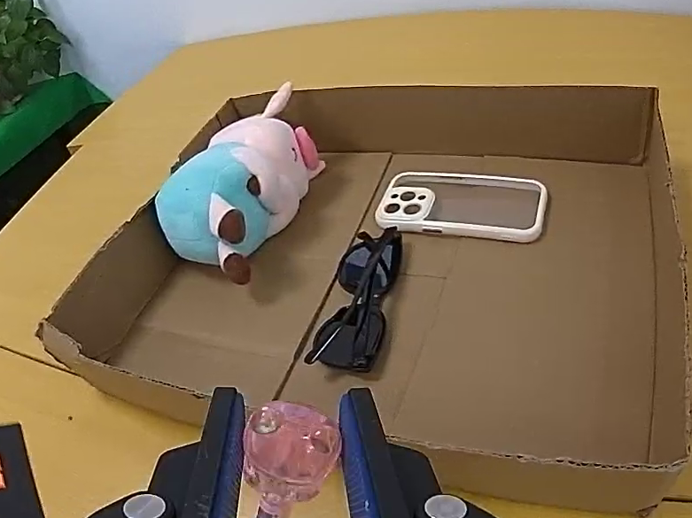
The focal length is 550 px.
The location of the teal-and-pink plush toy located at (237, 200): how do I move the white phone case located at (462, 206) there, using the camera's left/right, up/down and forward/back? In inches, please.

7.8 inches to the left, then 0.1 inches up, then 0.6 inches back

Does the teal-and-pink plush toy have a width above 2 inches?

Yes

